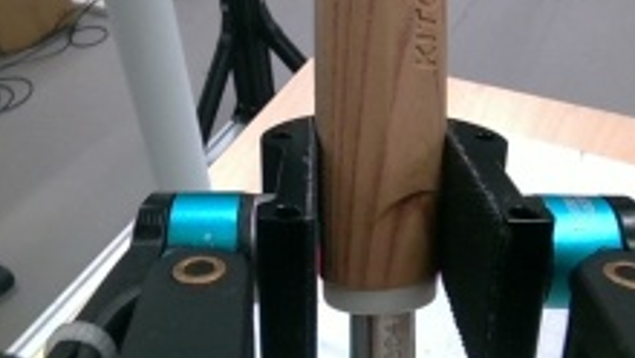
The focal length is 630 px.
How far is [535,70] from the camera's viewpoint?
1.87 m

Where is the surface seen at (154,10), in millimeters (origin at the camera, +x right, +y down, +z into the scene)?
(-48, -49, 180)

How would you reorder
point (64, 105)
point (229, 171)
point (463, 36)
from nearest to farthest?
point (229, 171), point (64, 105), point (463, 36)

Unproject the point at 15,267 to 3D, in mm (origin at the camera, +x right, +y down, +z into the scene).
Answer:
(-662, 192, 1385)

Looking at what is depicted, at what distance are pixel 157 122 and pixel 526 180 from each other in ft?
1.51

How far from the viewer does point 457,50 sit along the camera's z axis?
197.2 cm

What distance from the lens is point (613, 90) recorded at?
177.4cm

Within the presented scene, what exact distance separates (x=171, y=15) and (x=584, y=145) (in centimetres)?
55.5

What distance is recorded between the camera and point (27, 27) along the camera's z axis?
2063 millimetres

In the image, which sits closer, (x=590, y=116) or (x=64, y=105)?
(x=590, y=116)

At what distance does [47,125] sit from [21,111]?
0.13m

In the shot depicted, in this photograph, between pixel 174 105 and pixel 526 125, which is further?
pixel 526 125

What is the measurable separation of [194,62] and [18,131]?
22.56 inches

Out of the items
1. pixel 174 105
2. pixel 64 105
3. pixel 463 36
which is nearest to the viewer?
pixel 174 105

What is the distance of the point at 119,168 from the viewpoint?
63.61 inches

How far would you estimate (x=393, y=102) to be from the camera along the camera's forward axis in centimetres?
8.1

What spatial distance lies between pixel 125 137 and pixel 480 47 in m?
1.12

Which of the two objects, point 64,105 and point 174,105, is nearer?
point 174,105

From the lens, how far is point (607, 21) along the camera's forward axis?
2052 mm

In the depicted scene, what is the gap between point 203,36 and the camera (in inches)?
84.33

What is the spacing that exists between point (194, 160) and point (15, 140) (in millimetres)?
1706

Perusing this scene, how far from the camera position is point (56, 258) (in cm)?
139.9

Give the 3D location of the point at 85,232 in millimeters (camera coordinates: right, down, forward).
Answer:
(-536, 122, 1455)
